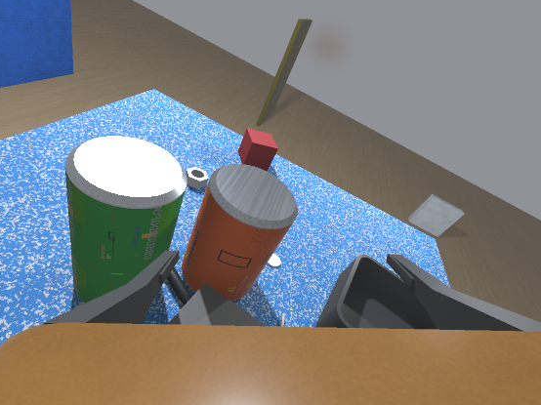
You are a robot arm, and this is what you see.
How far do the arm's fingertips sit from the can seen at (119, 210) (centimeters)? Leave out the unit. 8.9
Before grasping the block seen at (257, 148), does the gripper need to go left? Yes.
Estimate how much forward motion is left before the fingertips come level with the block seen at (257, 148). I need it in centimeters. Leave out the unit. 31.9
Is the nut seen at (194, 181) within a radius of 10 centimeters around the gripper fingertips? No.
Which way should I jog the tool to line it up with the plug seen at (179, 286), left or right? left
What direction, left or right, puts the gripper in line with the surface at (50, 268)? left
